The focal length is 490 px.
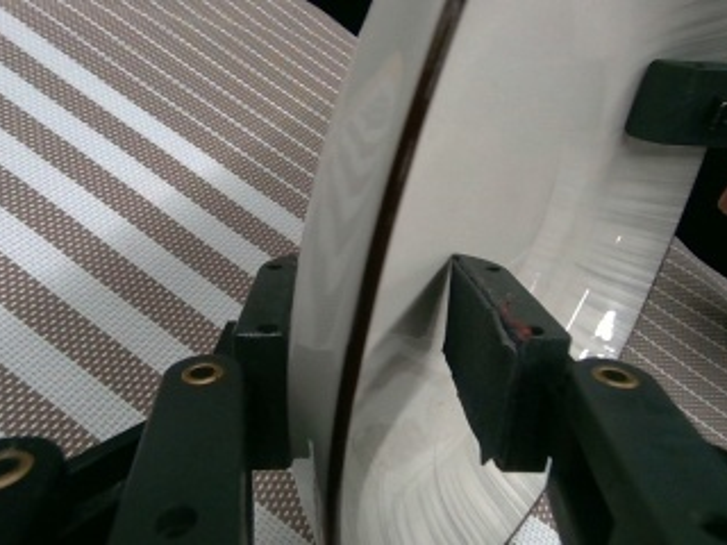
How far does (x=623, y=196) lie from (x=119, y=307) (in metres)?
0.179

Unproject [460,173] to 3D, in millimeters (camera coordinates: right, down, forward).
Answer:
(20, -20, 104)

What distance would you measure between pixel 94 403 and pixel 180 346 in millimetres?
27

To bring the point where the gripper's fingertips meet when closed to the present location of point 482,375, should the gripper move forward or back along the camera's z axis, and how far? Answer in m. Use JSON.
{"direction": "back", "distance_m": 0.031}

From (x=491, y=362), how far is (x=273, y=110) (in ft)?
0.579

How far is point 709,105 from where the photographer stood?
0.153 m

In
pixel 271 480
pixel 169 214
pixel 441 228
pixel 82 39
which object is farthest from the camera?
pixel 82 39

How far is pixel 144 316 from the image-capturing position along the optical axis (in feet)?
0.467

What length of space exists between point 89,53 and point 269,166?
8.8 centimetres

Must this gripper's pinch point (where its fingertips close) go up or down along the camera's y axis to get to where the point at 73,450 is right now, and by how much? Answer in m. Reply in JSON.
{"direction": "down", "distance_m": 0.036}

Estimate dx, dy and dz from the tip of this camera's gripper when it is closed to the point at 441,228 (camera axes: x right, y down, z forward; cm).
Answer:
(1.4, -1.7, -1.0)

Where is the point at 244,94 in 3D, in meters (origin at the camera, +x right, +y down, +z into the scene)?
(-0.054, -0.080, 0.218)

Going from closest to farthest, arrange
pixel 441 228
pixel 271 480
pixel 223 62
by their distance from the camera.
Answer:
pixel 441 228
pixel 271 480
pixel 223 62

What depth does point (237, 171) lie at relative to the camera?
0.190 meters

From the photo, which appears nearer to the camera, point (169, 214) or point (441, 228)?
point (441, 228)

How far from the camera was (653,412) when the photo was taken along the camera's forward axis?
6.5cm

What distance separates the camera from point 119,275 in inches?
5.76

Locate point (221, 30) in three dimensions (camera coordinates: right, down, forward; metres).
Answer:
(-0.071, -0.120, 0.240)

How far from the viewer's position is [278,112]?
220mm

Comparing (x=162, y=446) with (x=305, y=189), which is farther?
(x=305, y=189)

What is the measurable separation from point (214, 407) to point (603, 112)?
150 millimetres

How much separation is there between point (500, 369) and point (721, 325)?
0.238 metres

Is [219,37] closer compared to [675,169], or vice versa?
[675,169]

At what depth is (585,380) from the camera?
7.1cm

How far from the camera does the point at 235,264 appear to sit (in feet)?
0.543

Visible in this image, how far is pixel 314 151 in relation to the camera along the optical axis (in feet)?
0.703

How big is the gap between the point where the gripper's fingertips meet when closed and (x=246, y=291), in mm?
62
